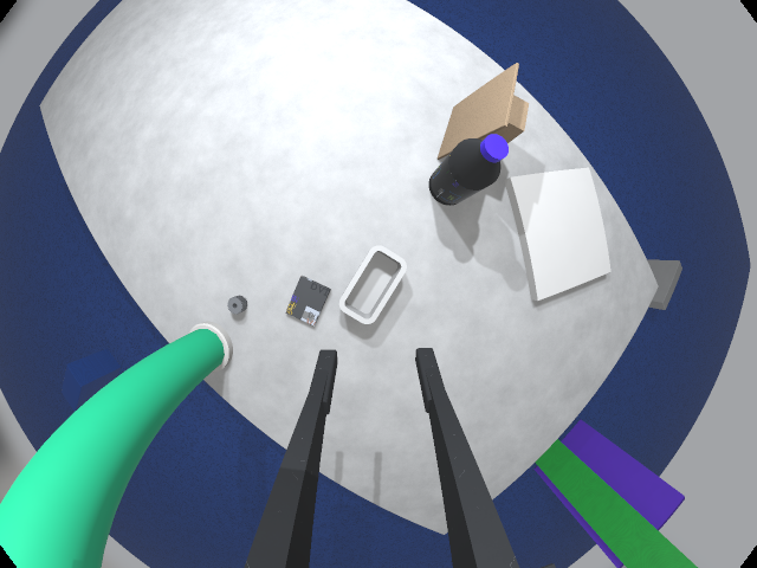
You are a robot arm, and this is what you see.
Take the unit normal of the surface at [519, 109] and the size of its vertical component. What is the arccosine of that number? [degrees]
around 0°
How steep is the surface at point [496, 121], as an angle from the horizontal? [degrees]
around 77°
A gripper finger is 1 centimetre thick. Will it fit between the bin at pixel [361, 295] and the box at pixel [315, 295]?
yes
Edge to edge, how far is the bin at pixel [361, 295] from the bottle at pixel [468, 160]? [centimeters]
around 12 centimetres
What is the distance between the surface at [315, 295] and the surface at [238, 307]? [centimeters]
around 13 centimetres
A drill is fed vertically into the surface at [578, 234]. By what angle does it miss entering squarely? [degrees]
around 0°
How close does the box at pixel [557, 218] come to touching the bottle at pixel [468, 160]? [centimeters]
around 8 centimetres
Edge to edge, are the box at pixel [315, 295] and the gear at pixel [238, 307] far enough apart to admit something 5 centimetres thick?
yes
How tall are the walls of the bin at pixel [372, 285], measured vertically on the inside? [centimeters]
around 4 centimetres
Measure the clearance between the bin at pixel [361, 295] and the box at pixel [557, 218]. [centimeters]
around 22 centimetres
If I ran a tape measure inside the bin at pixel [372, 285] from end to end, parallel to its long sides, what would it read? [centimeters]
around 9 centimetres
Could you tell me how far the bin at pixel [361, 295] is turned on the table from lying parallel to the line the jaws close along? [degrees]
around 57°
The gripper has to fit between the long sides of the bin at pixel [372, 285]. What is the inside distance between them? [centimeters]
around 4 centimetres
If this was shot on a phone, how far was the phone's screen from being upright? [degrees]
around 84°
